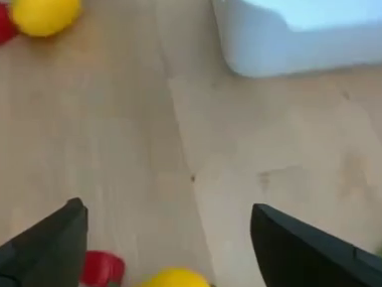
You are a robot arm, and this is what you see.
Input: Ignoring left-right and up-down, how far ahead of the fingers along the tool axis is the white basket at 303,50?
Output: 5.9 in ahead.
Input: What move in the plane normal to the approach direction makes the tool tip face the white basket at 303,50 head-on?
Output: Roughly 4.1 in to the right and 1.8 in up.
